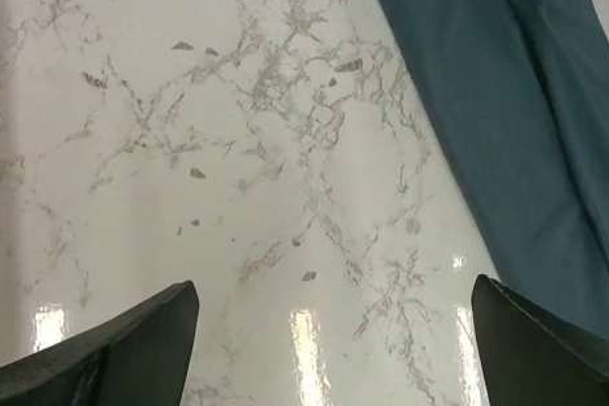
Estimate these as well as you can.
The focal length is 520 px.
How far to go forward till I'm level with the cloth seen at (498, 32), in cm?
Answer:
34.9 cm
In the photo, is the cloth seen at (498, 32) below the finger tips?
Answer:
no
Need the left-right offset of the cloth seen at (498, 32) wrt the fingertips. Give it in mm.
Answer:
right 147 mm
